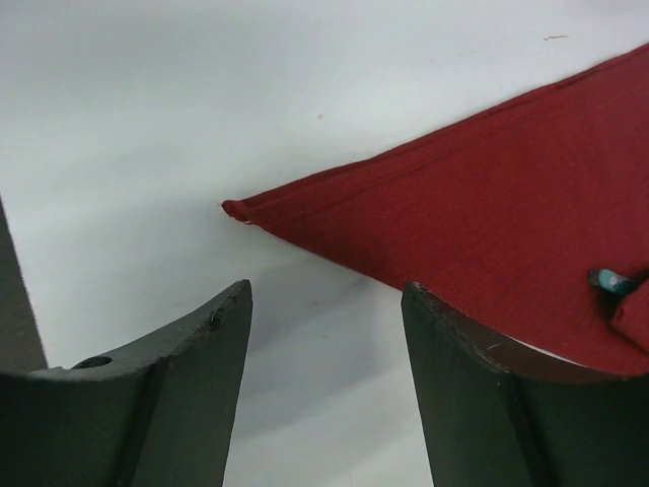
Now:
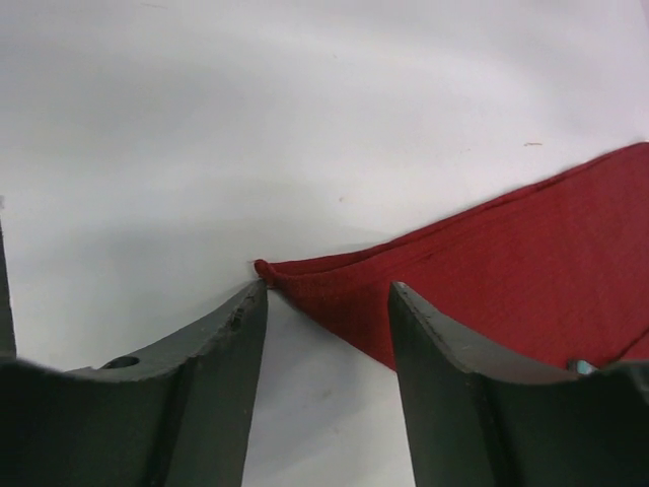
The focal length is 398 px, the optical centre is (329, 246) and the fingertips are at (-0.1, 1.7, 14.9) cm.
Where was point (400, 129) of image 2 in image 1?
[388, 38]
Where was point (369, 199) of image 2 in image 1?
[351, 114]
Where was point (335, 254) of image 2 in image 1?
[311, 174]
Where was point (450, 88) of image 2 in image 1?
out of view
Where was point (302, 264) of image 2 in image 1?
[275, 193]
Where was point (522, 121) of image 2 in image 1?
[543, 12]
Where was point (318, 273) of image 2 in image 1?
[293, 199]
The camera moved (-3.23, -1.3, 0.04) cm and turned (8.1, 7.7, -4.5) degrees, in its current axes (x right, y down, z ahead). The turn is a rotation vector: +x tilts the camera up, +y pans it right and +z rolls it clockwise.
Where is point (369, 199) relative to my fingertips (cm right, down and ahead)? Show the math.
Match in image 1: (351, 114)
Lens distortion: small
With the camera's turn undone = (351, 114) rotated by (-8.1, -7.7, 4.5) degrees = (305, 174)
Parallax in x = 305 - 369 = -64 px
Pixels from centre = 305 - 329 = -24 px
Depth = (focal length * move right - pixels from centre * move ahead) / parallax = (398 * (-3.23) - (-24) * 0.04) / (-64) = (-1285.54 - (-0.96)) / (-64) = -1284.58 / (-64) = 20.1 cm
Right of the camera = (x - centre x) * depth / focal length = (369 - 329) * 20.1 / 398 = 2.0 cm
Down from the camera = (y - centre y) * depth / focal length = (199 - 246) * 20.1 / 398 = -2.4 cm
From the fingertips = (right, down, depth) - fingertips = (2.0, -2.4, 20.1) - (-0.1, 1.7, 14.9) = (2.1, -4.1, 5.2) cm
If I closed now, would that point be between the fingertips? no
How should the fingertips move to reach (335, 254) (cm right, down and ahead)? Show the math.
Match in image 1: (311, 174)
Lens distortion: small
With the camera's turn undone = (311, 174) rotated by (-8.1, -7.7, 4.5) degrees = (261, 227)
Parallax in x = 261 - 335 = -74 px
Pixels from centre = 261 - 329 = -68 px
Depth = (focal length * move right - pixels from centre * move ahead) / parallax = (398 * (-3.23) - (-68) * 0.04) / (-74) = (-1285.54 - (-2.72)) / (-74) = -1282.82 / (-74) = 17.3 cm
Right of the camera = (x - centre x) * depth / focal length = (335 - 329) * 17.3 / 398 = 0.3 cm
Down from the camera = (y - centre y) * depth / focal length = (254 - 246) * 17.3 / 398 = 0.3 cm
From the fingertips = (right, down, depth) - fingertips = (0.3, 0.3, 17.3) - (-0.1, 1.7, 14.9) = (0.4, -1.4, 2.4) cm
If I closed now, would that point be between the fingertips? no
